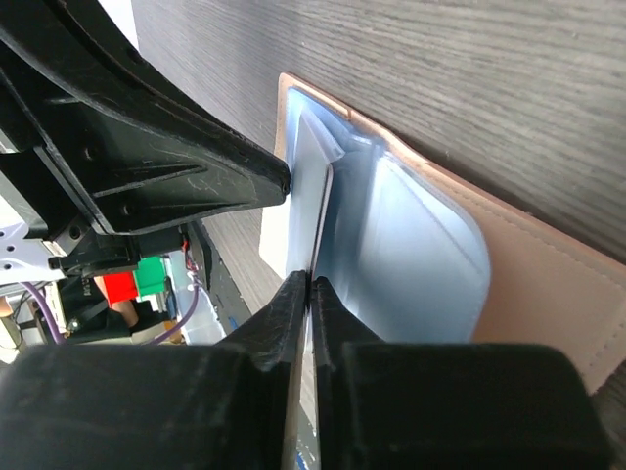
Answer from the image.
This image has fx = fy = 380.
The depth of the surface at (522, 182) is nine centimetres.
The range from the camera to the surface at (416, 294) is twelve centimetres.
The surface at (438, 238) is at a depth of eleven centimetres.
